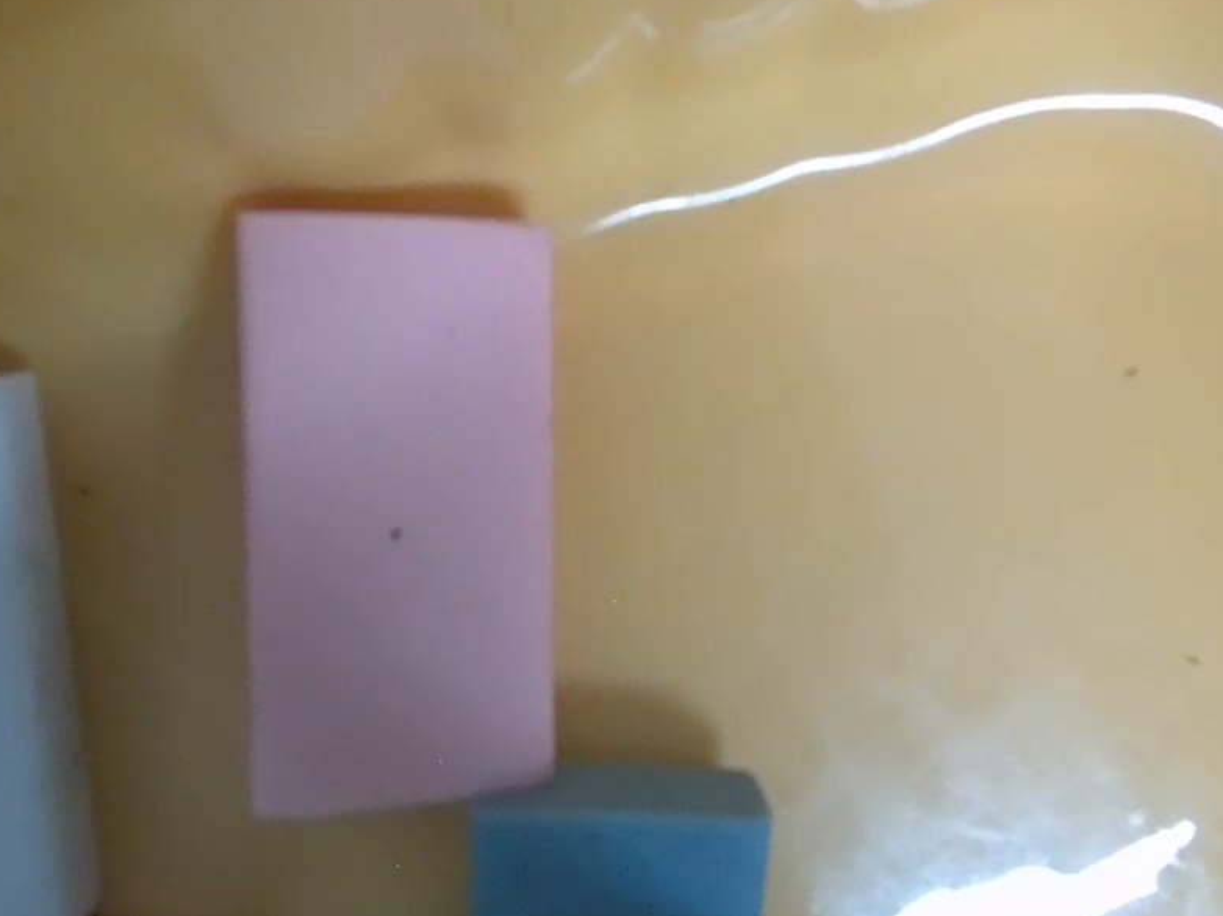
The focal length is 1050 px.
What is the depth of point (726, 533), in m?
0.091
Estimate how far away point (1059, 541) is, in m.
0.093
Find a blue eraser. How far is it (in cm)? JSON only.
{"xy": [621, 860], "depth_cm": 8.1}
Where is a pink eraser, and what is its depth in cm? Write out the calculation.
Location: (391, 313)
Opposite edges: (393, 215), (408, 804)
Span in the image = √((408 − 393)² + (804 − 215)²) = 589 px
True span ≈ 4.2 cm
Distance from the camera = focal length × true span / span in the image = 1050 × 4.2 / 589 = 7.5 cm
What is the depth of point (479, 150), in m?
0.088
